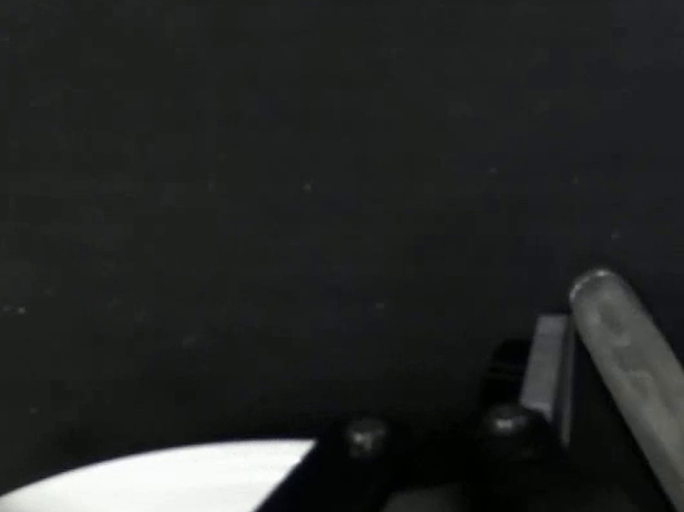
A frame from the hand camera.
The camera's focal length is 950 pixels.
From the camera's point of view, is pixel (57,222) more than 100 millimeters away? Yes
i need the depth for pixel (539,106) 159 millimeters
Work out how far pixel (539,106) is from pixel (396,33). 27 millimeters
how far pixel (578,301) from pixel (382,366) 39 millimeters
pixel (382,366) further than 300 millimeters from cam No
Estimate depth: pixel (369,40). 160 millimeters
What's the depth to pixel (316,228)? 173 millimeters
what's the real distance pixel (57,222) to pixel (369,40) 65 millimeters
